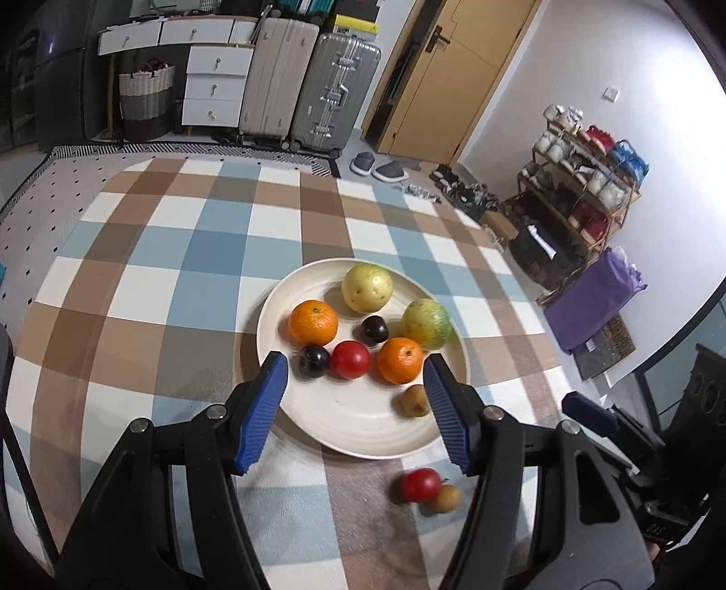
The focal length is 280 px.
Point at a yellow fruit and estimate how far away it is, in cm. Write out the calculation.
Location: (366, 288)
Edge pixels: (341, 284), (392, 294)
Span in pixels = √((392 − 341)² + (294 − 284)²) = 52 px
Real span ≈ 4.9 cm
Distance = focal length × real span / span in pixels = 280 × 4.9 / 52 = 26.4 cm
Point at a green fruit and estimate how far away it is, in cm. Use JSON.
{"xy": [427, 324], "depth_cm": 24.7}
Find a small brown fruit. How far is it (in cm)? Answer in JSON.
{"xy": [414, 400], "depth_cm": 21.2}
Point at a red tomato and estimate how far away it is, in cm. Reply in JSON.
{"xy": [350, 360], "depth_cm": 21.5}
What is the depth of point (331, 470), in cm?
17.6
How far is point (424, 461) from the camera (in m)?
0.201
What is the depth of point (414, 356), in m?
0.229
